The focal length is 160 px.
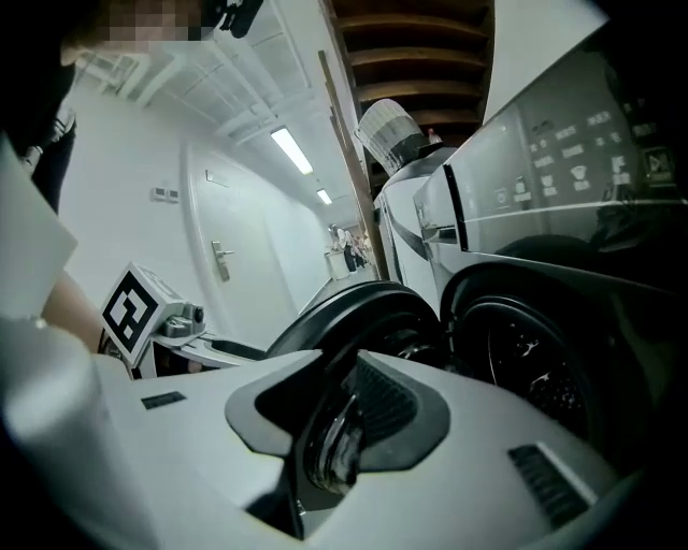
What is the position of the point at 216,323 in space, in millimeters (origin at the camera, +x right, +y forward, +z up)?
(-915, 965, -358)

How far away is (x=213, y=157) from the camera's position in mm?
1108

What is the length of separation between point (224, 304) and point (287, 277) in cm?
110.0

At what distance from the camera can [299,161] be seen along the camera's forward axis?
2074 mm

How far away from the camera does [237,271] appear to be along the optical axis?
1.28 m

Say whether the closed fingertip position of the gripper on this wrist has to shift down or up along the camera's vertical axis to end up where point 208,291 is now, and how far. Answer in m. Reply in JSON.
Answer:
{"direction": "down", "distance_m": 0.073}

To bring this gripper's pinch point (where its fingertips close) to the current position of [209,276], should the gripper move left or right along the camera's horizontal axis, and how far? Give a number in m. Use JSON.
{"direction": "left", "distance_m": 0.975}

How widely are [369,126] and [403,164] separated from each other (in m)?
0.34

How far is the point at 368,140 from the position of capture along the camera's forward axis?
2.784 ft

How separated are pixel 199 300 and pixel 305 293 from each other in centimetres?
174.8

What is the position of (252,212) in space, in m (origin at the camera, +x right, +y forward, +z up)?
(-1.064, 1.668, 0.718)

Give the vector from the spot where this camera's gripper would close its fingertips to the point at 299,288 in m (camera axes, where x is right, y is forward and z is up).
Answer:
(-0.670, 2.298, -0.165)

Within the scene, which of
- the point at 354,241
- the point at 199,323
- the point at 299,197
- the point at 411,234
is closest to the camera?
the point at 199,323

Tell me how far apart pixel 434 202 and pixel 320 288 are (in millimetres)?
3252

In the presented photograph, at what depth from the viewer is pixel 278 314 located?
68.54 inches

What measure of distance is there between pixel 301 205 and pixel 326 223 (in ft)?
3.57

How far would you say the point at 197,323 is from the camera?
0.471 ft

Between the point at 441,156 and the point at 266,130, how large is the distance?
73.41 inches

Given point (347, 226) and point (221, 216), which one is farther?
point (347, 226)

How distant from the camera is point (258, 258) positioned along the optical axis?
163.1 centimetres

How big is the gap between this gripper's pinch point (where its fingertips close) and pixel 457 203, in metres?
0.24

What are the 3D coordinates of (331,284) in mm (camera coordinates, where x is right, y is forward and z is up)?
(-303, 3921, -244)

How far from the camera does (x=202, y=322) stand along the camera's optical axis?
151 mm

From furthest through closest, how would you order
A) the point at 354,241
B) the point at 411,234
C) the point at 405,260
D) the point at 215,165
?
1. the point at 354,241
2. the point at 215,165
3. the point at 405,260
4. the point at 411,234

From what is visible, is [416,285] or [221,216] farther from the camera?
[221,216]

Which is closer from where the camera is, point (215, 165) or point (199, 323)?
point (199, 323)

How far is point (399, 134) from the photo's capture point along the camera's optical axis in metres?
0.71
